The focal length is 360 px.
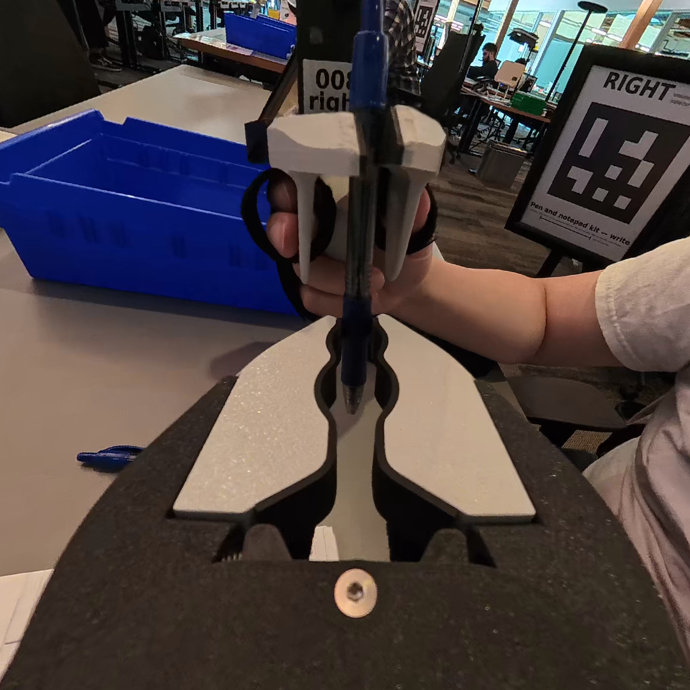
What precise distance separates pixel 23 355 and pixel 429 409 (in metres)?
0.325

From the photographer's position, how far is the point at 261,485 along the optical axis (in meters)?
0.068

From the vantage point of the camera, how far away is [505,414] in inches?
3.30

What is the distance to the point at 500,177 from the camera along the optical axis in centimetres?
396.2

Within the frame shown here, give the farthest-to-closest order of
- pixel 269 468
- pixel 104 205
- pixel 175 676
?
pixel 104 205
pixel 269 468
pixel 175 676

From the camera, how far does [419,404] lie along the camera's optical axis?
87 mm

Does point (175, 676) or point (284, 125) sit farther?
point (284, 125)

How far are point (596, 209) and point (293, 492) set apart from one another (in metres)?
0.777

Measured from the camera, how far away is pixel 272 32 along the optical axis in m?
1.566

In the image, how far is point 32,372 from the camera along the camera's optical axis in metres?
0.270

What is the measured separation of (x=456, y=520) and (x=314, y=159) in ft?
0.318

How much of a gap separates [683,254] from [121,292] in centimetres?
49.2

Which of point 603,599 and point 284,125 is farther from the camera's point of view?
point 284,125

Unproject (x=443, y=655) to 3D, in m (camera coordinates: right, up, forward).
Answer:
(0.012, -0.038, 0.044)

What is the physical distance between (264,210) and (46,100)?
0.924 m

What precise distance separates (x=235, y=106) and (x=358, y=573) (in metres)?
1.375

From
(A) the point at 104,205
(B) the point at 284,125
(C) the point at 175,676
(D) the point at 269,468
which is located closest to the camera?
(C) the point at 175,676

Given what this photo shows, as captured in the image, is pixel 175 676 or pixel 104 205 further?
pixel 104 205

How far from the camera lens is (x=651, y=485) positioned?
0.311 metres

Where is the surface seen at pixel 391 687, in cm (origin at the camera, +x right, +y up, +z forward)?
(0.6, -3.9, 4.1)

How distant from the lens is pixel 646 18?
4.599 meters

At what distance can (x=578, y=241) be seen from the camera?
666 mm

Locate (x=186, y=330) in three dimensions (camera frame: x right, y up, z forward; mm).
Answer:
(-143, 13, 334)
